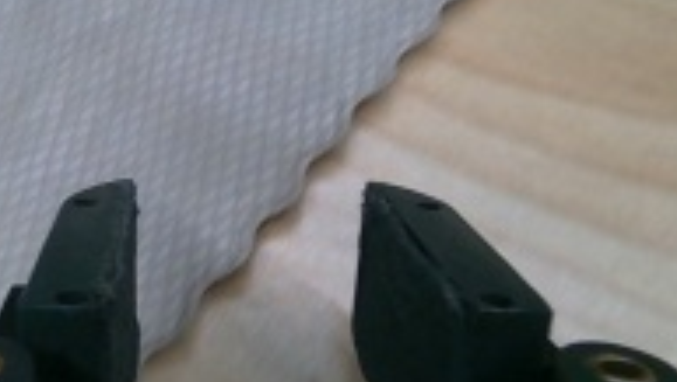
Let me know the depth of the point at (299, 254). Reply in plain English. The depth is 0.123 metres.
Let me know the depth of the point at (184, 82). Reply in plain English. The depth is 0.140 metres.
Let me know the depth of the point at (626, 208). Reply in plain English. The depth is 0.131 metres.
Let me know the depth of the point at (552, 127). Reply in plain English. The depth is 0.138 metres.
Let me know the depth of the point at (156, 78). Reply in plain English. The depth is 0.140 metres.
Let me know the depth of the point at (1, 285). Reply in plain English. The depth is 0.104 metres.
